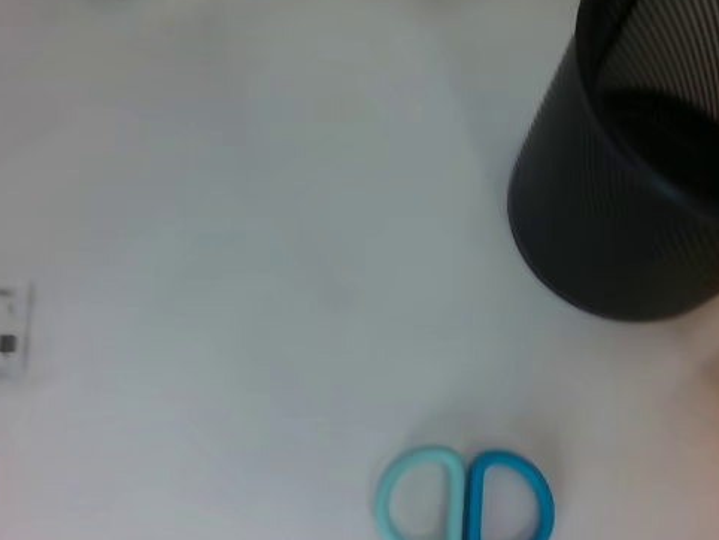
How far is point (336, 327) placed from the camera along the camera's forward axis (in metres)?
0.282

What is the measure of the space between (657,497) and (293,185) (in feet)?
0.486

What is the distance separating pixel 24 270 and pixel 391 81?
0.133 m

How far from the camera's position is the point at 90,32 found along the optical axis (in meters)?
0.309

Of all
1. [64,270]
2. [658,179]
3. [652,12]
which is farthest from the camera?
[64,270]

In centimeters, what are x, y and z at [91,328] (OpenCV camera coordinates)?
(-8.3, 1.8, 28.2)

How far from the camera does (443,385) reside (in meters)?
0.277

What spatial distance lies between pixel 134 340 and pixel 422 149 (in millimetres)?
111

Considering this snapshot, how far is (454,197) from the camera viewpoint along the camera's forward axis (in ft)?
0.963

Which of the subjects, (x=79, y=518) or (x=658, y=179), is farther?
(x=79, y=518)

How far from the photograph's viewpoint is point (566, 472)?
27.0 centimetres

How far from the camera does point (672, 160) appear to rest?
0.291 m

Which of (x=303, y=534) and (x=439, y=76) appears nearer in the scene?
(x=303, y=534)

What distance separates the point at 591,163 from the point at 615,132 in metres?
0.014

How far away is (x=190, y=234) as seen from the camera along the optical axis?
290 mm

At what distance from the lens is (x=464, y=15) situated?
12.26 inches

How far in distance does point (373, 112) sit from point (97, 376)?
0.401 feet

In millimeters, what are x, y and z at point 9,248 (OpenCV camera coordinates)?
(-110, -7, 288)

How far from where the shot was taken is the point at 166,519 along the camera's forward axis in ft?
0.874

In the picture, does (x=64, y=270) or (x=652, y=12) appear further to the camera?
(x=64, y=270)

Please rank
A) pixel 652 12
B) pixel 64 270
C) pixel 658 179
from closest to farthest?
pixel 658 179, pixel 652 12, pixel 64 270

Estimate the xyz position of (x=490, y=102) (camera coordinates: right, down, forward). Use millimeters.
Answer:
(44, -56, 303)

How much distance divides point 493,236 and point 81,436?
14.1 centimetres
